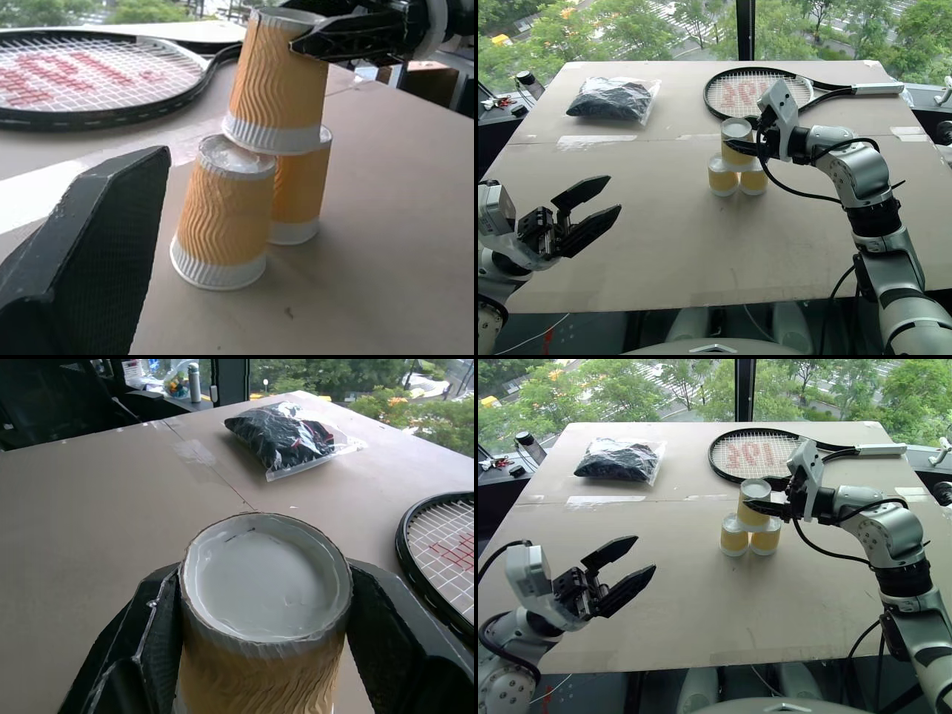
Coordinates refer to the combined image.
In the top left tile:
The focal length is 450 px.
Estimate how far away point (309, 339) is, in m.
0.267
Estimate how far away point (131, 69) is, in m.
0.589
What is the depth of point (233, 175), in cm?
27.4
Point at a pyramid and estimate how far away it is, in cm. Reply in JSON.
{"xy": [260, 165], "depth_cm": 28.7}
